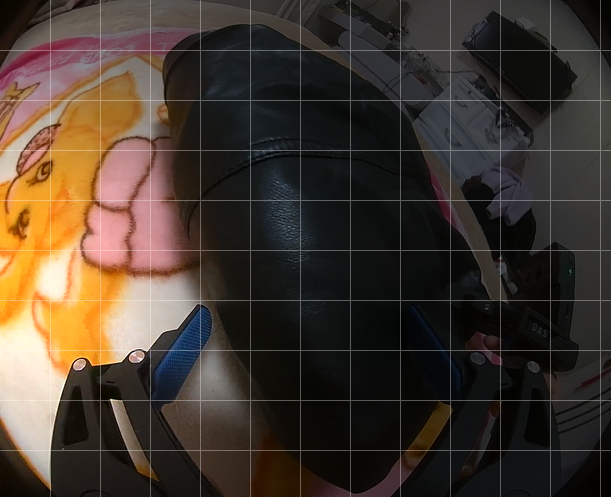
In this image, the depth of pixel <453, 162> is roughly 41.6 inches.
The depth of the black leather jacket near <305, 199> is 3.4 inches.
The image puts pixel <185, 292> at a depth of 5.2 inches.
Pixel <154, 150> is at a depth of 6.6 inches.
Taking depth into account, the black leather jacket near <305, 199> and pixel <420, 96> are 60.1 inches apart.
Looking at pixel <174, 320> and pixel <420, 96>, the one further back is pixel <420, 96>.
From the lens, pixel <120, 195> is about 5.3 inches away.
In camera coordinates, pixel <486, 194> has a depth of 33.6 inches.
